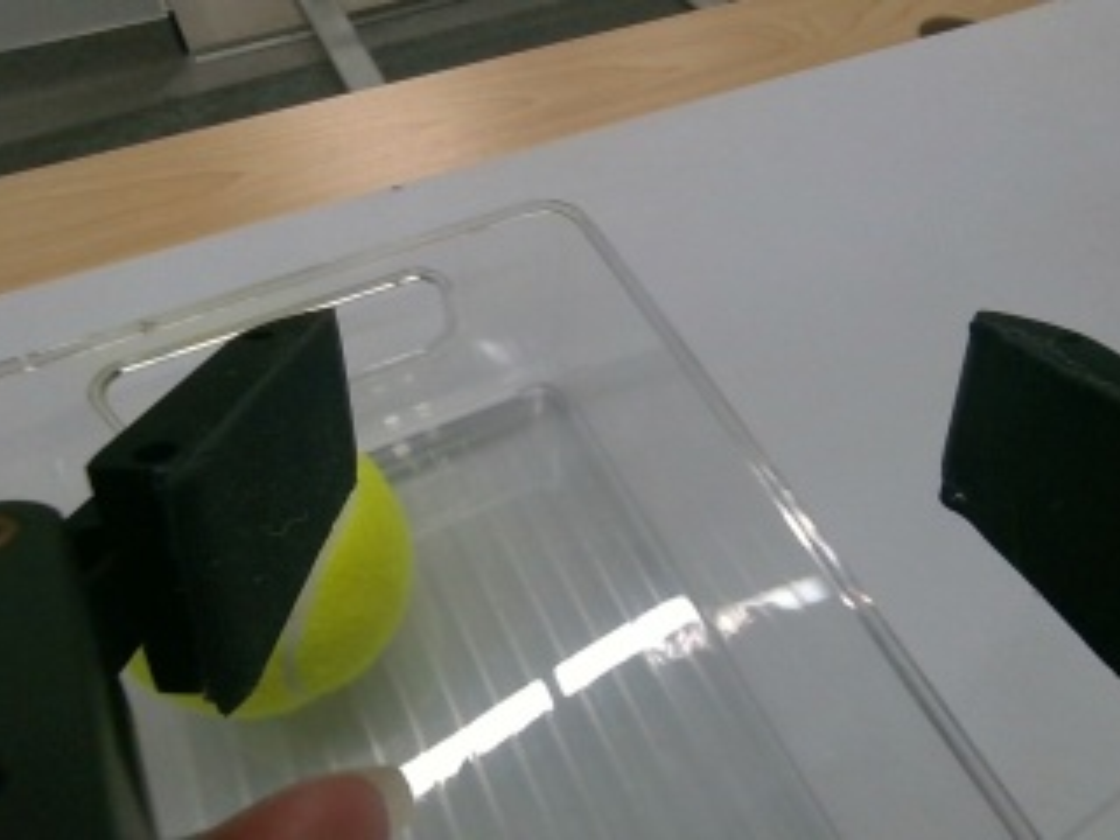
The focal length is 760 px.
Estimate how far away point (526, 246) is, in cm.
20.5
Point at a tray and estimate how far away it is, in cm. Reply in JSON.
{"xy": [645, 680], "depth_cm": 20.1}
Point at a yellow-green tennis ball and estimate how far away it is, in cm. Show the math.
Pixel: (351, 603)
Opposite edges: (296, 707), (397, 500)
Size in the image = sqrt((397 - 296)^2 + (707 - 500)^2) = 230 px
Actual size ≈ 4.9 cm
Depth = focal length * actual size / size in the image = 760 * 4.9 / 230 = 16.2 cm
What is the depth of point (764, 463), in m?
0.238
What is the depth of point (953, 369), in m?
0.271
